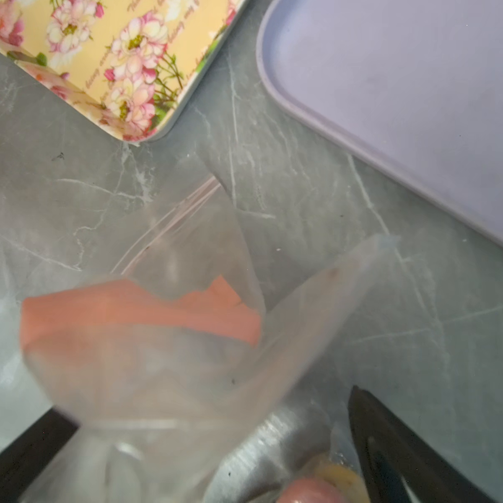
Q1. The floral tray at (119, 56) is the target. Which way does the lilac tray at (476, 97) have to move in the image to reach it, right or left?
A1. left

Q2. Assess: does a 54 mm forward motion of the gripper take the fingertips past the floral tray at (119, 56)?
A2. no

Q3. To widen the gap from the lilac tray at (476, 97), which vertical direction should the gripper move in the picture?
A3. down

